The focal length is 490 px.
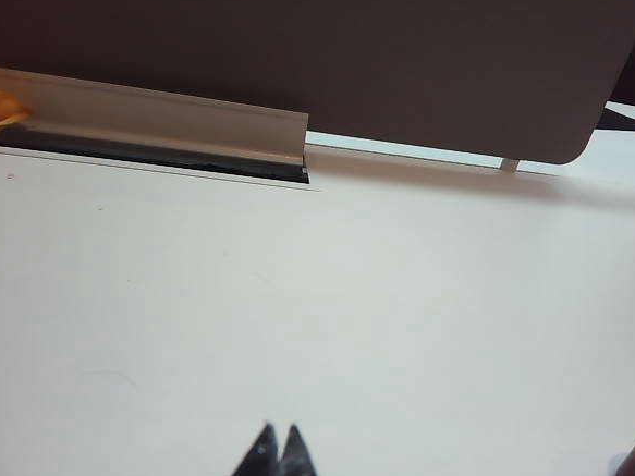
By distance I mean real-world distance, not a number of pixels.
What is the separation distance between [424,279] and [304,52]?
329 millimetres

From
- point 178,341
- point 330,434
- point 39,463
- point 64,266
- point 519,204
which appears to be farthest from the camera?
point 519,204

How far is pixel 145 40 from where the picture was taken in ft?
1.901

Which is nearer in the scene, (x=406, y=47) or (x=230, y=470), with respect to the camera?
(x=230, y=470)

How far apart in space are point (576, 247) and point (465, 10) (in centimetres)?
30.9

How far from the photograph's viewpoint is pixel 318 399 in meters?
0.300

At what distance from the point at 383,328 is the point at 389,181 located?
0.299 metres

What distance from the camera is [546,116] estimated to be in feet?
2.243

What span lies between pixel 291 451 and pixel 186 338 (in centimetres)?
10.7

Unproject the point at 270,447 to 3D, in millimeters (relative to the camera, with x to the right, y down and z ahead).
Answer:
(-25, 113, 267)

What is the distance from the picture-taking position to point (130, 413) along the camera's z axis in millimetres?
273

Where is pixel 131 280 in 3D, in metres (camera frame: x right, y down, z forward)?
(-0.139, 0.032, 0.373)

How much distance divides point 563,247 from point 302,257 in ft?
0.987

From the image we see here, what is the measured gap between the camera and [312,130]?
65.9 centimetres

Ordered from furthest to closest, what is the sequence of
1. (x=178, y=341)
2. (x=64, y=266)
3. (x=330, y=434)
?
(x=64, y=266) → (x=178, y=341) → (x=330, y=434)

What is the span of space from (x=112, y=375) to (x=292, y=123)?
407mm

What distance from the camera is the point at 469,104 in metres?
0.663

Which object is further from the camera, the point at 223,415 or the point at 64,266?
the point at 64,266

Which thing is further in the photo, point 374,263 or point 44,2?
point 44,2

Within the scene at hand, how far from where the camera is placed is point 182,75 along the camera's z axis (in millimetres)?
605

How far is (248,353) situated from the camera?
325 mm

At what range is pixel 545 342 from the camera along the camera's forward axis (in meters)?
0.385

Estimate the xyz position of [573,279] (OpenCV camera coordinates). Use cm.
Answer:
(25.2, 4.1, 48.2)
